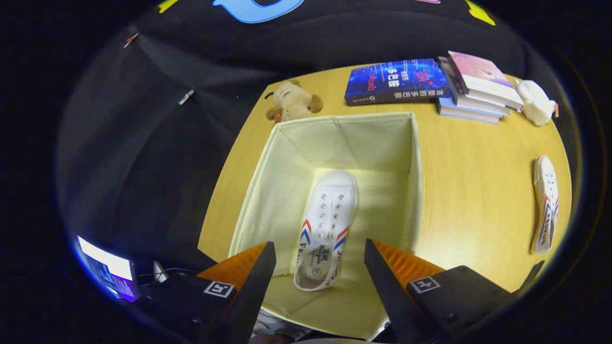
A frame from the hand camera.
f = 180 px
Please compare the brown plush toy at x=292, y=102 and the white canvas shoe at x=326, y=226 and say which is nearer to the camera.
The white canvas shoe is closest.

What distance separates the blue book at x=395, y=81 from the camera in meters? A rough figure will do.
Roughly 0.35 metres from the viewpoint.

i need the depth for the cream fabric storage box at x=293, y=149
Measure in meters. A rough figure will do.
About 0.31 metres from the camera.

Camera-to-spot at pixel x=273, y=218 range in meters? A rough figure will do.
Around 0.26 metres.

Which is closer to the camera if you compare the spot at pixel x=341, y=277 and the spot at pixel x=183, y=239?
Looks like the spot at pixel x=341, y=277.

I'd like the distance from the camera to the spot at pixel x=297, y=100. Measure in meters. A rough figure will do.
Roughly 0.49 metres from the viewpoint.

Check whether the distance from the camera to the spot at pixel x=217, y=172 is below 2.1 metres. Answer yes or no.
Yes.

